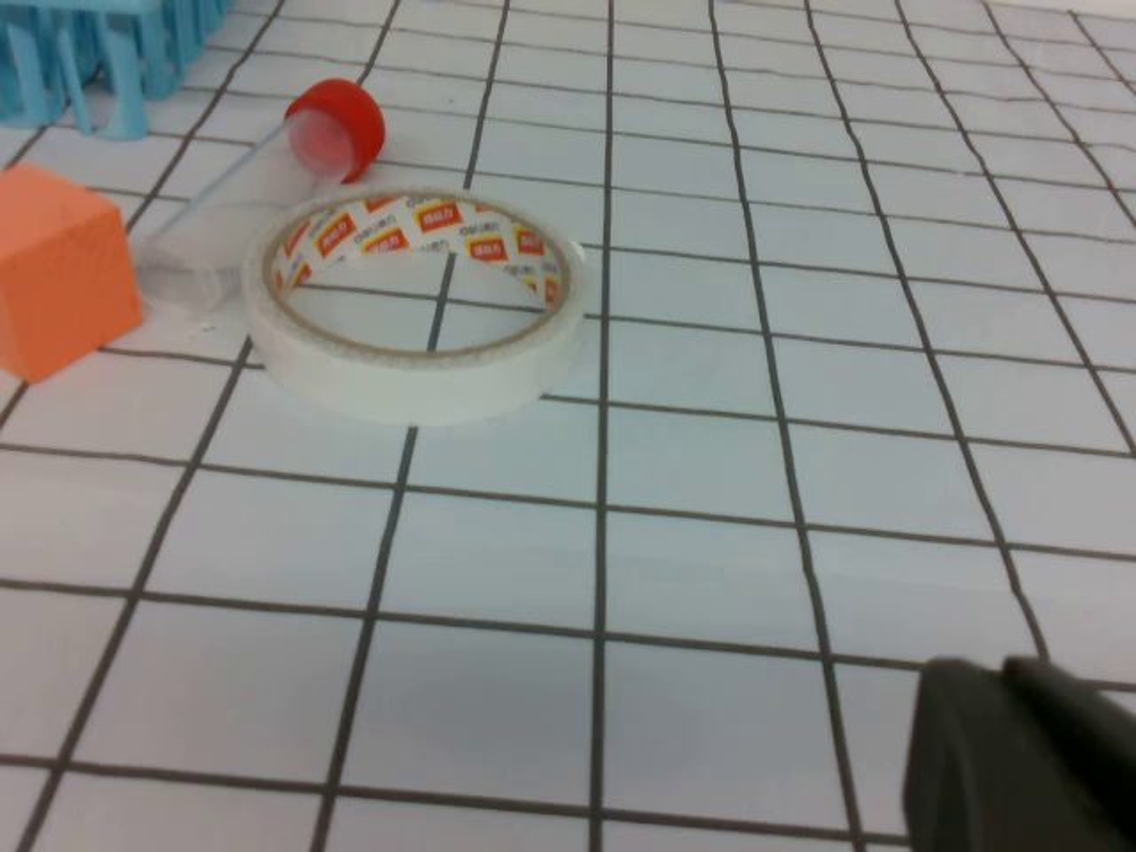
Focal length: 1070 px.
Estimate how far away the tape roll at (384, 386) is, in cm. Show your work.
Real size: about 8.9 cm
Edge pixels: (245, 306), (583, 306)
Size in pixels = 583 - 245 = 338 px
Distance from the camera = focal length * real size / size in pixels = 1070 * 8.9 / 338 = 28.2 cm
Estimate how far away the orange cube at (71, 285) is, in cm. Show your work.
Real size: about 4.4 cm
Edge pixels: (71, 183), (71, 361)
Size in pixels = 361 - 183 = 178 px
Distance from the camera = focal length * real size / size in pixels = 1070 * 4.4 / 178 = 26.4 cm
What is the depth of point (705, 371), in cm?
30.4
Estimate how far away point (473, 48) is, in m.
0.454
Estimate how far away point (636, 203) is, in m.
0.371
